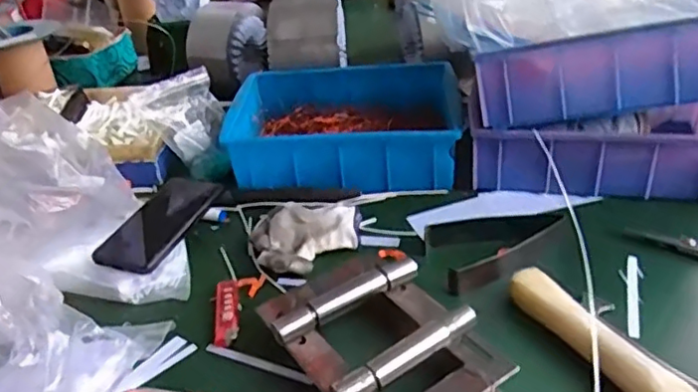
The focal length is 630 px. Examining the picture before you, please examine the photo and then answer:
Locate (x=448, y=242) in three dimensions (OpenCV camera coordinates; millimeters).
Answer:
(106, 49, 662)

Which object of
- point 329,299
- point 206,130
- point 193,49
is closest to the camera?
point 329,299

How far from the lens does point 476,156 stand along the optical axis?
73.5 centimetres

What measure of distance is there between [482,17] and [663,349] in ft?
1.260

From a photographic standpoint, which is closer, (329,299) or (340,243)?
(329,299)

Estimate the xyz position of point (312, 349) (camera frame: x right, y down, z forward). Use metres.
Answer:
(-0.031, 0.131, 0.532)

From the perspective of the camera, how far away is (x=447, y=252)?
0.658m

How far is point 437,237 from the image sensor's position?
2.182 ft

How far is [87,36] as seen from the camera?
120.5cm

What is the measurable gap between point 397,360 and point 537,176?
13.50 inches

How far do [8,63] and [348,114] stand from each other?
57.8cm

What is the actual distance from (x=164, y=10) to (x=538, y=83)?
71.8 centimetres

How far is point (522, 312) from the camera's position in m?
0.593

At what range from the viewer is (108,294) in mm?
637

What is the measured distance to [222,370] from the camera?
1.863 feet

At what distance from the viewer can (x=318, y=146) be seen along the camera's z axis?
75.7 cm

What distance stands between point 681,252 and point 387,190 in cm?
32.7

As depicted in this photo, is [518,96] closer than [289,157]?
Yes

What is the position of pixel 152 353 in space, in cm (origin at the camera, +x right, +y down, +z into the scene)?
(-18.3, 14.7, 58.2)

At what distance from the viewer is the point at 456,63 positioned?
0.888 metres

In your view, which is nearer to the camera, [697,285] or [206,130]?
[697,285]

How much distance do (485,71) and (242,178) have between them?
1.066ft

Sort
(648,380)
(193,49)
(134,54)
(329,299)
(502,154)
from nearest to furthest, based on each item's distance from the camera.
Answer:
(648,380) < (329,299) < (502,154) < (193,49) < (134,54)
